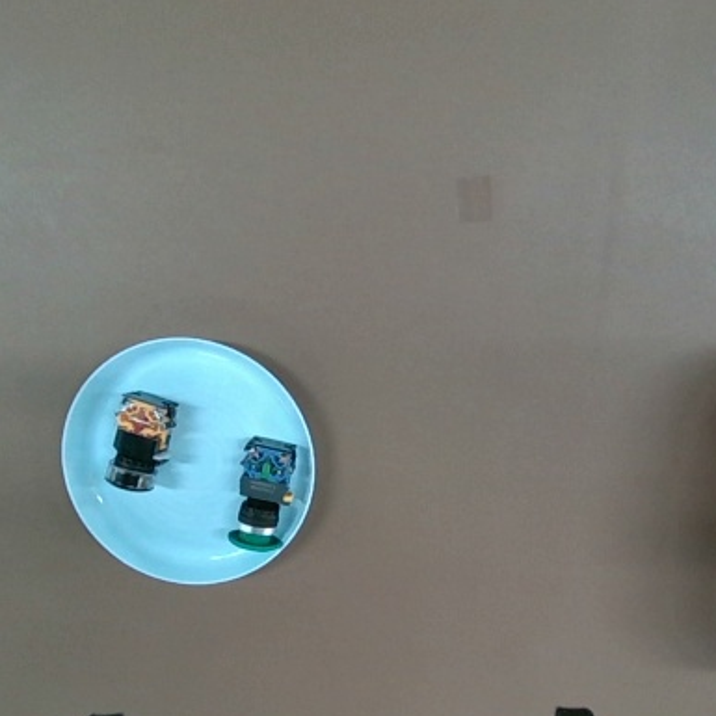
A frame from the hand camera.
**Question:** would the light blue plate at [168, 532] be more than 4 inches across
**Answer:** Yep

